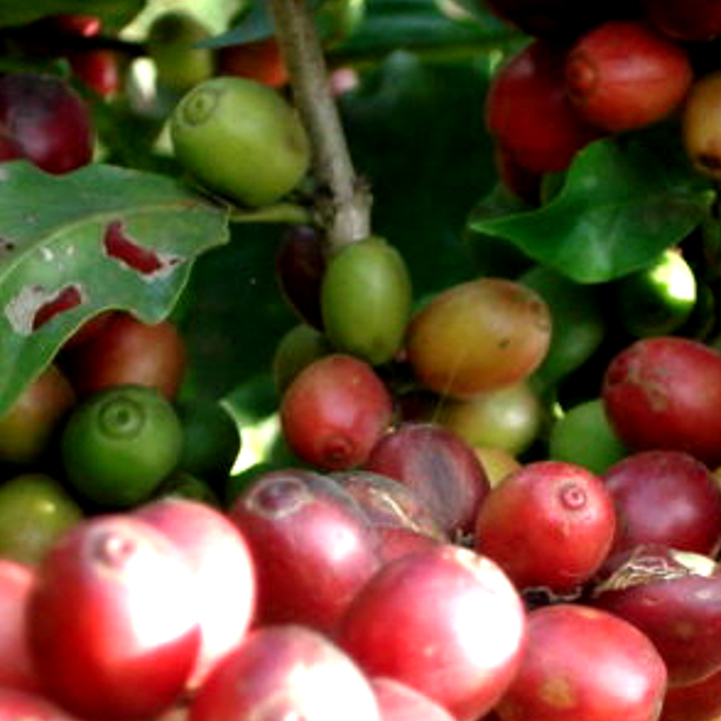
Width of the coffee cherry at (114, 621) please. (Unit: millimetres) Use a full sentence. The coffee cherry at (114, 621) is roughly 15 millimetres across.
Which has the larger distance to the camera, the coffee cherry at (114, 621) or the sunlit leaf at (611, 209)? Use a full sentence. Comparing the coffee cherry at (114, 621) with the sunlit leaf at (611, 209), the object at greater depth is the sunlit leaf.
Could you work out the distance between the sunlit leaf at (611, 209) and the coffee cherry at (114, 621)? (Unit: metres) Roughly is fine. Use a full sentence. The 3D distance between the sunlit leaf at (611, 209) and the coffee cherry at (114, 621) comes to 0.20 metres.
